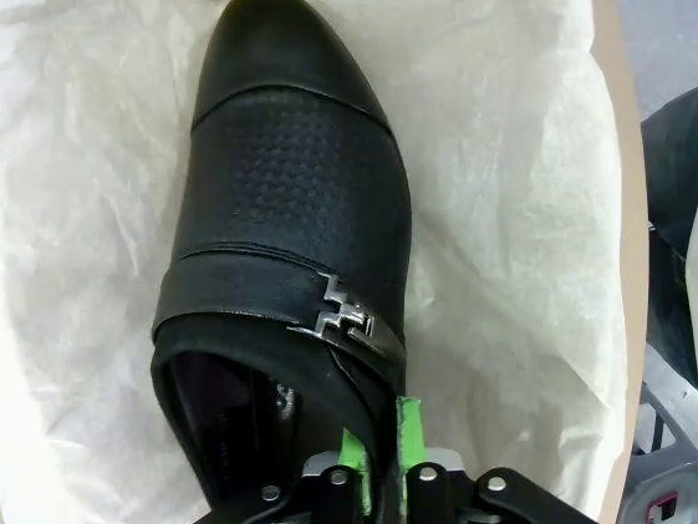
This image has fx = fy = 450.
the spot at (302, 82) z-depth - 0.14 m
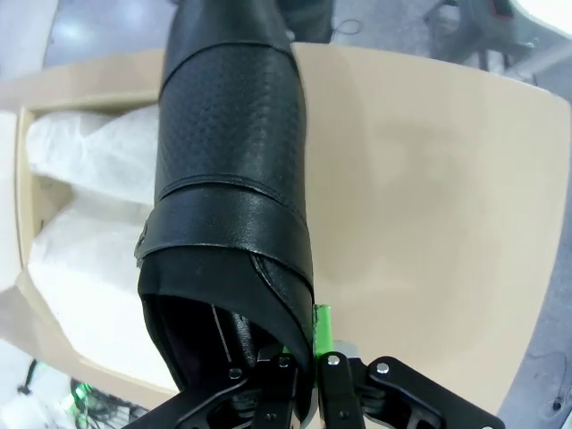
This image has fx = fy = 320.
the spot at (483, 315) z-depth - 0.38 m
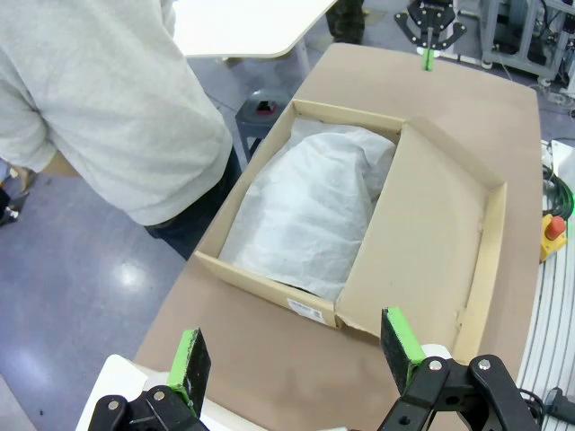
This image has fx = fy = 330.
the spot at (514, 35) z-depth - 1.70 m
